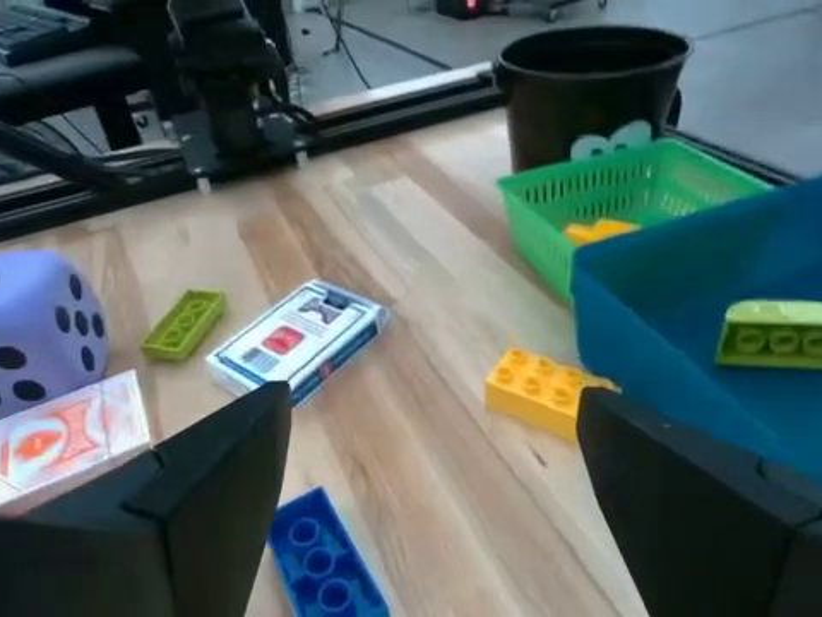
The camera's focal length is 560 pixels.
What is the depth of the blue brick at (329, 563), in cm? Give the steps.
True size ~ 3.3 cm
Edge pixels: (285, 588), (357, 548)
Size in pixels = sqrt((357 - 285)**2 + (588 - 548)**2) = 82 px
Distance = focal length * true size / size in pixels = 560 * 3.3 / 82 = 22.5 cm
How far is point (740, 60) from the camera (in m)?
3.151
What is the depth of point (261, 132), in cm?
60.2
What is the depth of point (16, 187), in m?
0.600
